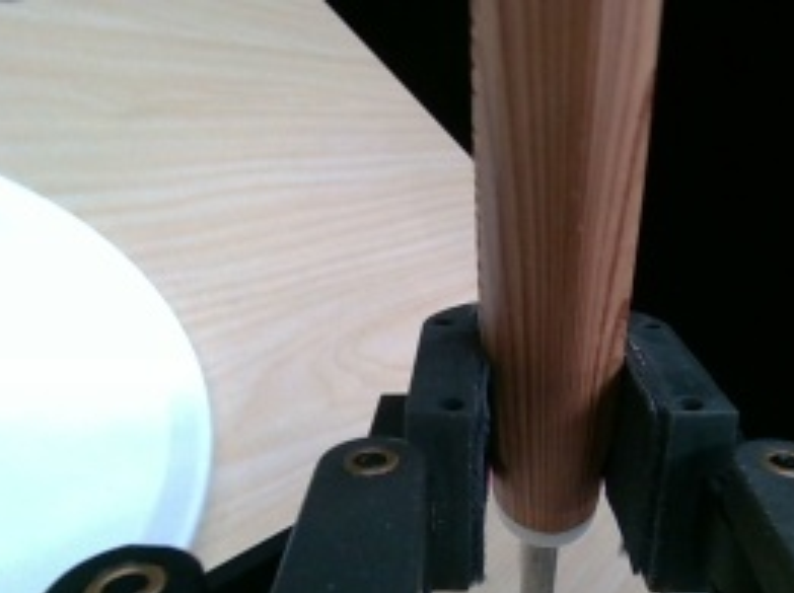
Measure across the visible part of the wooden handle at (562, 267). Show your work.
Actual size ≈ 1.9 cm
Opposite edges: (482, 267), (631, 267)
Size in pixels = 631 − 482 = 149 px
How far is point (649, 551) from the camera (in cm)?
8.9
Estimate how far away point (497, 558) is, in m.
0.262
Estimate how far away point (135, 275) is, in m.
0.234
